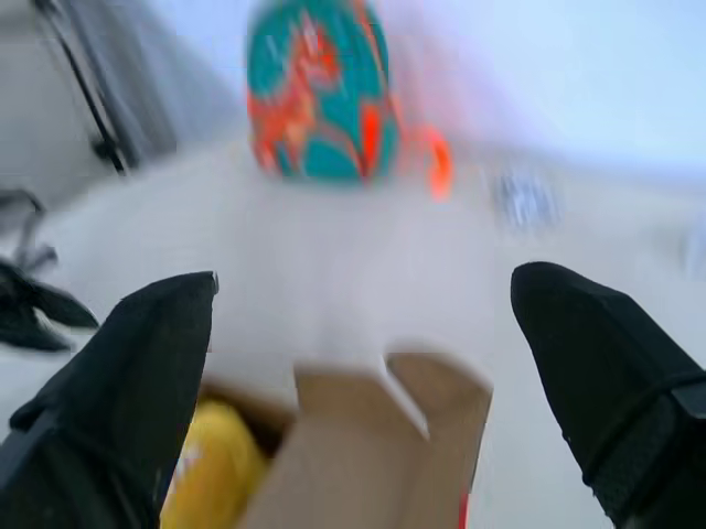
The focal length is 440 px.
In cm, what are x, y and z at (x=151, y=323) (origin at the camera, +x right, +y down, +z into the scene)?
(-3.2, 1.1, 7.1)

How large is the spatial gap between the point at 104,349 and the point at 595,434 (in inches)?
3.17

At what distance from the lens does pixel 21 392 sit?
1.195 feet

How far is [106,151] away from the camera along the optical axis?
0.940m

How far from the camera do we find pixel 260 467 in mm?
263

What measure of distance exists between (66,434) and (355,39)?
60.2 cm

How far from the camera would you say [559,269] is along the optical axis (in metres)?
0.093

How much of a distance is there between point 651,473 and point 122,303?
90 mm

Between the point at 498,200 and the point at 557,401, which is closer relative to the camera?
the point at 557,401

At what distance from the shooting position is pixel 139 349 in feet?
0.216

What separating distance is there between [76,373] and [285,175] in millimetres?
641

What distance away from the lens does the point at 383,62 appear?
1.874 feet

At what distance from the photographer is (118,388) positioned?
0.062 metres

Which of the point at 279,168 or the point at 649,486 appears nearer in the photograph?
the point at 649,486

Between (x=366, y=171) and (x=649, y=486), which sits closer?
(x=649, y=486)

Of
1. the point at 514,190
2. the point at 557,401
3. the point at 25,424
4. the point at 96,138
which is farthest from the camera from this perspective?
the point at 96,138

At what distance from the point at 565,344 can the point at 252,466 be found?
235 millimetres

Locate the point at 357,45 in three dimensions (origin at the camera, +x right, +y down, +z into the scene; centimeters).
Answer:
(1.2, -28.0, 57.2)

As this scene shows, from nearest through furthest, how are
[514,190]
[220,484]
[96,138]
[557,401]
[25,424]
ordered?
1. [25,424]
2. [557,401]
3. [220,484]
4. [514,190]
5. [96,138]

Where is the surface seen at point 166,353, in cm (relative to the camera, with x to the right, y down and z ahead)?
(-3.1, 1.6, 7.3)

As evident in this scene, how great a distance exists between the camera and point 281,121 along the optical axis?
25.98 inches

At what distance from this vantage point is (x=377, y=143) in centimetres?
60.9
